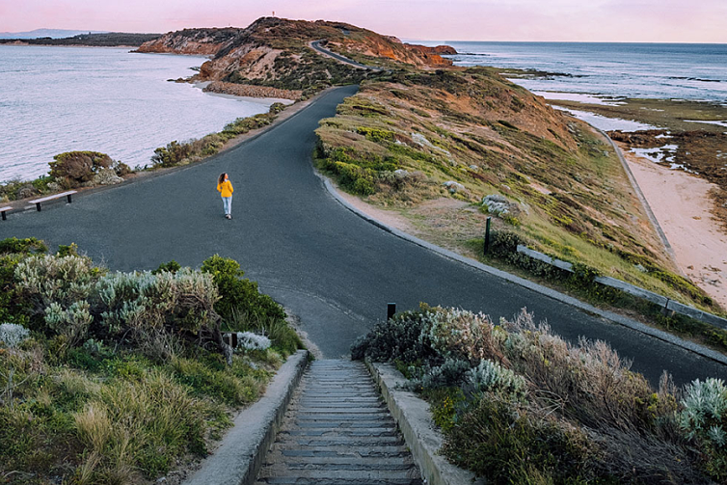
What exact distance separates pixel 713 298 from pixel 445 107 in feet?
88.2

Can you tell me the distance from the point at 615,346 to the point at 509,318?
1.73m

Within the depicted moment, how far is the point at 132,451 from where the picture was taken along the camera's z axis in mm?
3584

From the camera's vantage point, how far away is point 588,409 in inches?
159

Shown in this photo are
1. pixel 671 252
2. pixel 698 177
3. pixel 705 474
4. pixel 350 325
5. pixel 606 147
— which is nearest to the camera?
pixel 705 474

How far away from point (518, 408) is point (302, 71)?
66222 mm

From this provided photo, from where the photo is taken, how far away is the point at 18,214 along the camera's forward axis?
1400 cm

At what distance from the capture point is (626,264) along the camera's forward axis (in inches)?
614

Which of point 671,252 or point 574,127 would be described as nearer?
point 671,252

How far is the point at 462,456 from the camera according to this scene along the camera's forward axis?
3.83 m

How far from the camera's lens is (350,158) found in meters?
19.7

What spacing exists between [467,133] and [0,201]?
2522cm

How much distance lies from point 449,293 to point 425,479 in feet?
21.0

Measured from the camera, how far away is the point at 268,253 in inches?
484

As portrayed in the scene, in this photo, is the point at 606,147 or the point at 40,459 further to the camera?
the point at 606,147

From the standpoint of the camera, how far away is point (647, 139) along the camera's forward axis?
45.0 meters

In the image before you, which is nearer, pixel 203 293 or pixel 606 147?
pixel 203 293

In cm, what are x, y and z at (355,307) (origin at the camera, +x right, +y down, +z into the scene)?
(-16, 125, 1025)

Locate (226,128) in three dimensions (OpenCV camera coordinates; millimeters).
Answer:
(-7430, -6165, 27981)

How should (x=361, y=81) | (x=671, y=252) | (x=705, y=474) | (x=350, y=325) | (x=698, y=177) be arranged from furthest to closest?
(x=361, y=81)
(x=698, y=177)
(x=671, y=252)
(x=350, y=325)
(x=705, y=474)

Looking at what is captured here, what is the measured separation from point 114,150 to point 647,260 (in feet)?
84.0

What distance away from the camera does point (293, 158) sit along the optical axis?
831 inches

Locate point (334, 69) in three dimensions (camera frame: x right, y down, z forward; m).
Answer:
(-3.66, -21.42, 64.21)
